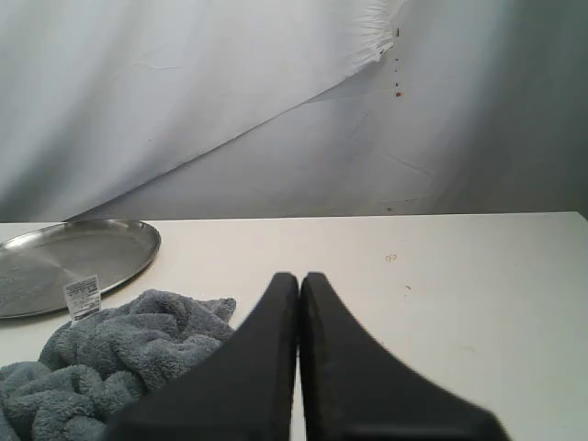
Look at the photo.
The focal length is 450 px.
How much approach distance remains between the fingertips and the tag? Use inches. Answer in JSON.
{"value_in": 10.8}
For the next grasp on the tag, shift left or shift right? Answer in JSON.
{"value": "left"}
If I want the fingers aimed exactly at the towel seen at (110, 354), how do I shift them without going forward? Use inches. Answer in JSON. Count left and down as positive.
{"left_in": 5.5, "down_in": 6.3}
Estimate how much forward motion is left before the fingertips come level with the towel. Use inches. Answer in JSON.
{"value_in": 7.5}
